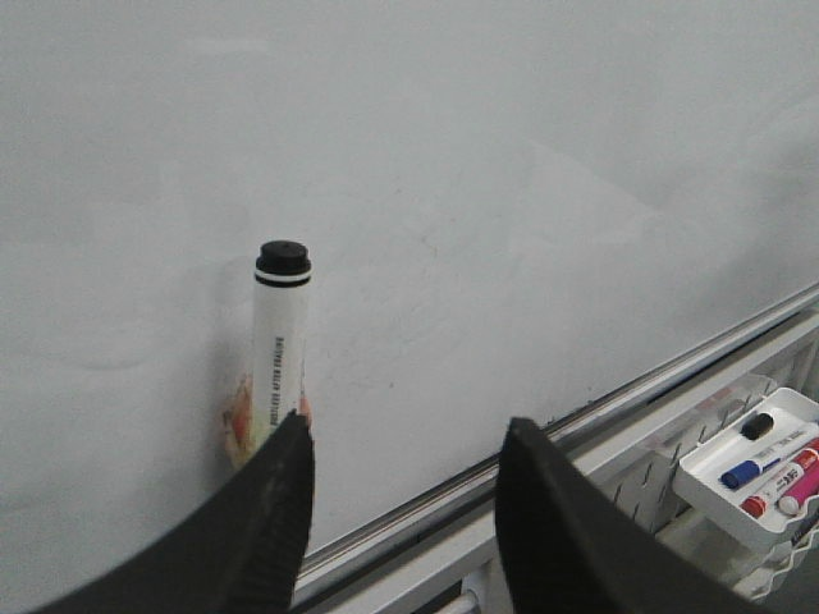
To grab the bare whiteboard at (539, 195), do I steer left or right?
right
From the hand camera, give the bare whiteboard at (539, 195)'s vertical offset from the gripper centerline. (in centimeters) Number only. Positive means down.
-1.3
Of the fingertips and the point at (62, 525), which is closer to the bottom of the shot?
the point at (62, 525)
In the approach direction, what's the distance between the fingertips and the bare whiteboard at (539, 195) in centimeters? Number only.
16.4
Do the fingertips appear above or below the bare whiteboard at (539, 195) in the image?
below
